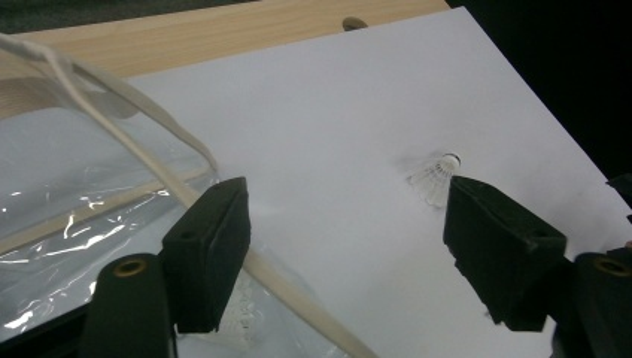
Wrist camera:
Q: Tell me how far into the scene the table at pixel <224, 29> sits, measured from the camera.
A: 44.1cm.
Q: How big is the depth gap between pixel <576, 199> and pixel <269, 260>?
A: 17.3cm.
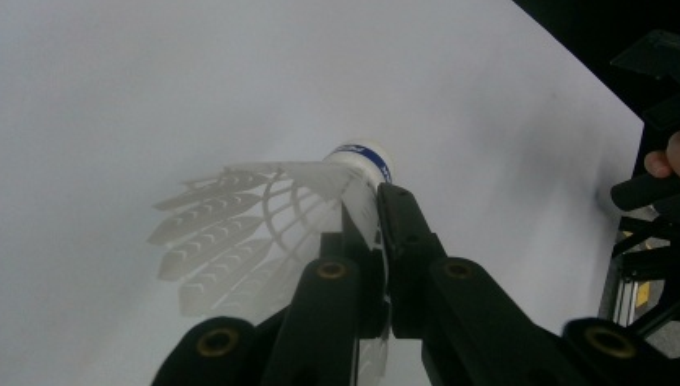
Q: Tell me how far into the scene pixel <51, 245> sits, measured from the camera.
A: 16.3cm.
Q: How big is the depth gap between pixel <428, 214> and pixel <80, 258>?
A: 8.1cm.
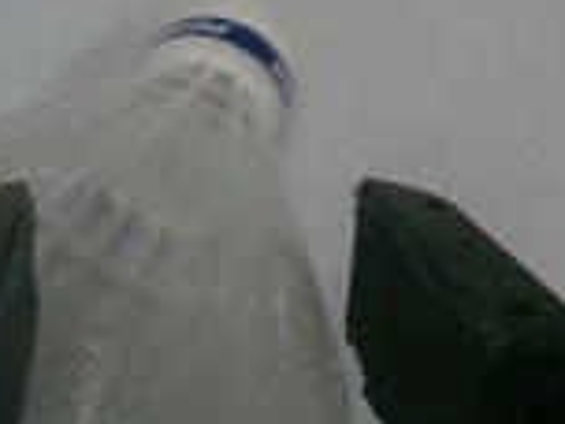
Q: Tell me how far into the scene the shuttlecock at pixel <165, 269> sits, measured from the camera.
A: 12.2cm.
Q: How big is the depth gap between pixel <232, 288> and pixel <485, 410>?
A: 4.6cm.
